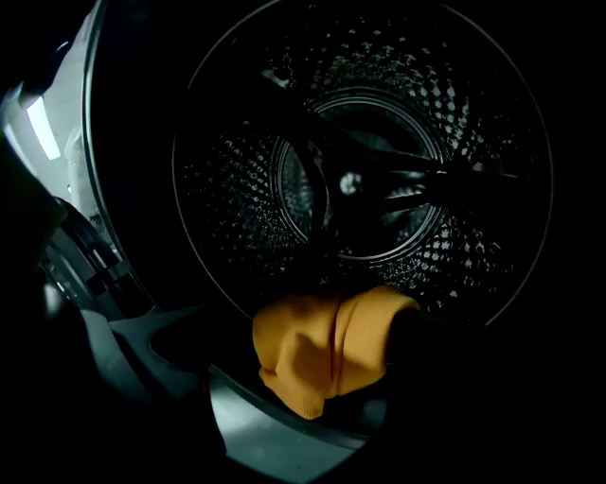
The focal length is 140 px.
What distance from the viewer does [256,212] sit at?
1.362 ft

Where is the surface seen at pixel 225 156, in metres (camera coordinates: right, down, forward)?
(-0.175, -0.192, 0.280)

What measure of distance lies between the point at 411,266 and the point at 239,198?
1.633ft

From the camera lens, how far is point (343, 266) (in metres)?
0.483

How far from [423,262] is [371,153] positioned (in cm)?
31.1

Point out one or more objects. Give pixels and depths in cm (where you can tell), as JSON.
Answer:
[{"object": "orange garment", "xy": [322, 355]}, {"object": "washing machine", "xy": [360, 170], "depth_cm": 37.5}]

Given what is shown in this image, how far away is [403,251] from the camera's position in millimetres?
382

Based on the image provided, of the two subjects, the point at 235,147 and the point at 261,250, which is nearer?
the point at 235,147

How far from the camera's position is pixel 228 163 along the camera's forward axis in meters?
0.296

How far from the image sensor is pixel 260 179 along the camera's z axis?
41.0cm

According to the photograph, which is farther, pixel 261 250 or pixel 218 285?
pixel 261 250

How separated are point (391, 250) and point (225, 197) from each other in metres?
0.497

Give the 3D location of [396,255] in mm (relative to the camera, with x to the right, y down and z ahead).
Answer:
(295, 52, 397)

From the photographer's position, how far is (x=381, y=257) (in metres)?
0.426

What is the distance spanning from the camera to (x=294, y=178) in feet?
1.494

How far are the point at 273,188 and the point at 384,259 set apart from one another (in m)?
0.437

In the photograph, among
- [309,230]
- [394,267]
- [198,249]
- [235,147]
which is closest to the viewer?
[198,249]

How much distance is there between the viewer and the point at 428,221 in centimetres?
32.5
